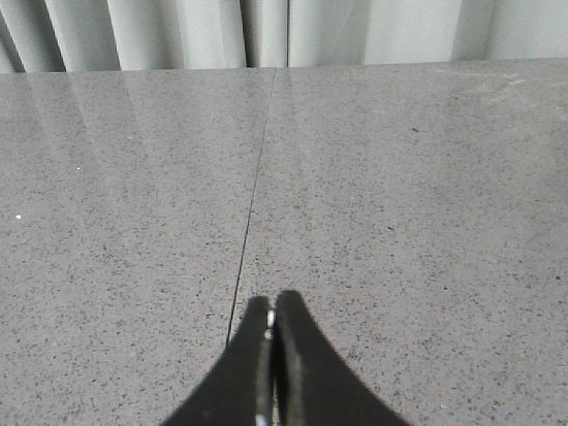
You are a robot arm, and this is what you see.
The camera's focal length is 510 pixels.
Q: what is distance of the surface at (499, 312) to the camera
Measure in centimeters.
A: The surface at (499, 312) sits about 36.0 centimeters away.
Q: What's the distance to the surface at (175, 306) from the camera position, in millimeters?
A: I'd say 376 millimeters.
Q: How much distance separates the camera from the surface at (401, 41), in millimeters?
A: It's roughly 714 millimeters from the lens.
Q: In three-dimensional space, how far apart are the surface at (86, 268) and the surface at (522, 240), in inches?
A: Roughly 13.8 inches in a straight line.
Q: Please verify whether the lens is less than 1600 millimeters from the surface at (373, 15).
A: Yes.
